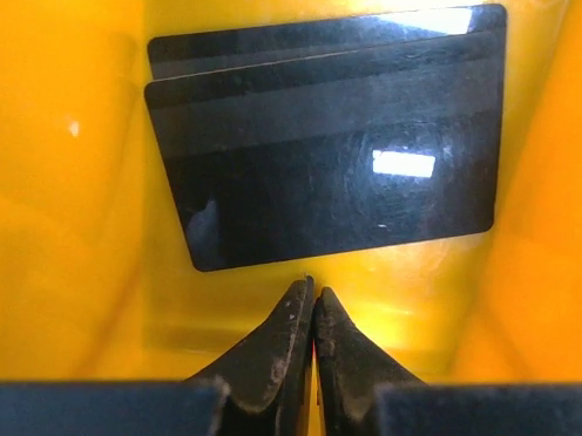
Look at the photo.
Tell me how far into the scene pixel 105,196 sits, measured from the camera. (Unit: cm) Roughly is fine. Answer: 12 cm
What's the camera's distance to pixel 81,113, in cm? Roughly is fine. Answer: 10 cm
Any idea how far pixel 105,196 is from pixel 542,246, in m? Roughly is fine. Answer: 0.11 m
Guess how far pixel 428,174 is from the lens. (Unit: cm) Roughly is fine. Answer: 13 cm
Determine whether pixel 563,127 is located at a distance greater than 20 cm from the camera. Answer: no
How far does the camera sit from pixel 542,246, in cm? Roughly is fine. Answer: 12 cm
